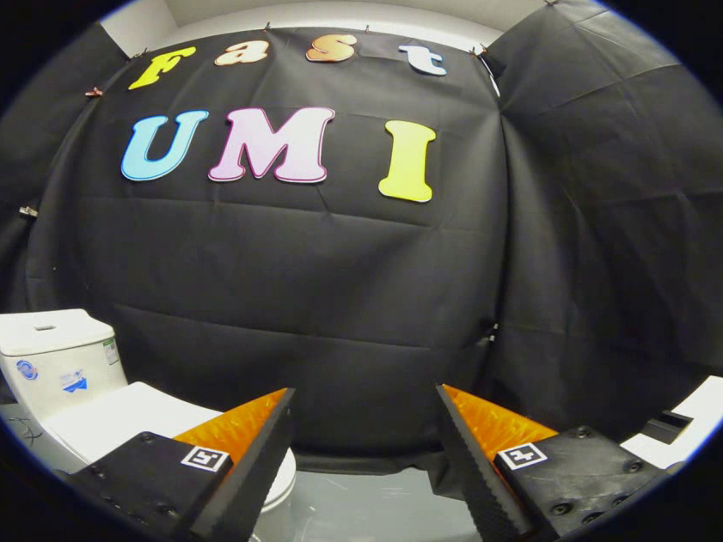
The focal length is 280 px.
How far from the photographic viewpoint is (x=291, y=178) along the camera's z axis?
2.361 ft

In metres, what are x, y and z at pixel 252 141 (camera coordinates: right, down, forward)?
(-0.325, -0.440, 0.708)

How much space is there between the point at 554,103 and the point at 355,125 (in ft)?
2.045

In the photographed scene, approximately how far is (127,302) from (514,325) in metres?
1.206

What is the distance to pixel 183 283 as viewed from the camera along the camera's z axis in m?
0.670

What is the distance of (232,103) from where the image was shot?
0.709m

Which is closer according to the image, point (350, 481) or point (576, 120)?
point (576, 120)

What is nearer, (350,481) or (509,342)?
(350,481)

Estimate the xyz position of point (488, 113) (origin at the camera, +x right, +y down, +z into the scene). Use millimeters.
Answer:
(473, -681, 825)

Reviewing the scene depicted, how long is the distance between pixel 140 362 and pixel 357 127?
1.069 meters

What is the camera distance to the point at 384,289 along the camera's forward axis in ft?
2.450

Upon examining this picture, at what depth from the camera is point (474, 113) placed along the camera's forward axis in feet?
2.677

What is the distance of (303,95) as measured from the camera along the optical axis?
739 millimetres

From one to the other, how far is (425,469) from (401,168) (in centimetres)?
106.9

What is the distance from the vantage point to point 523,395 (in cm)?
66.9

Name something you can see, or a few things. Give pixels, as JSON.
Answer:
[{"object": "toilet", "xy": [70, 381]}]

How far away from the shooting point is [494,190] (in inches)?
32.24
